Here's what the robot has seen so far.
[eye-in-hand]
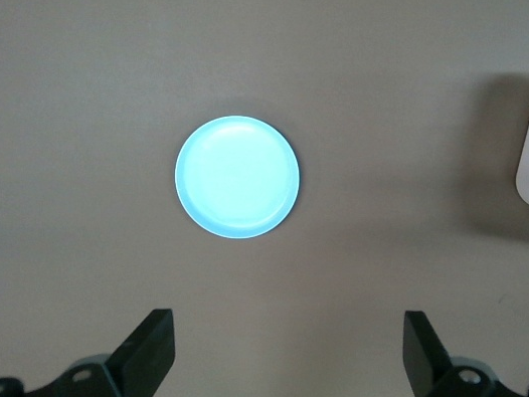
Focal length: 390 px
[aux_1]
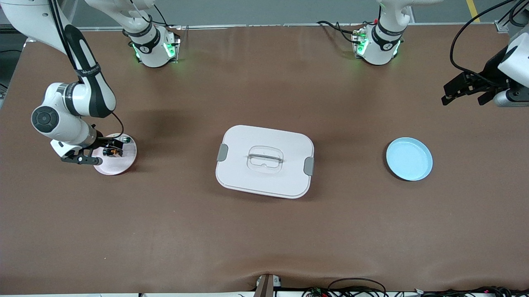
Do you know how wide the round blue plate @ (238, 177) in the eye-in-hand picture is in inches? Around 7.4 in, I'd say.
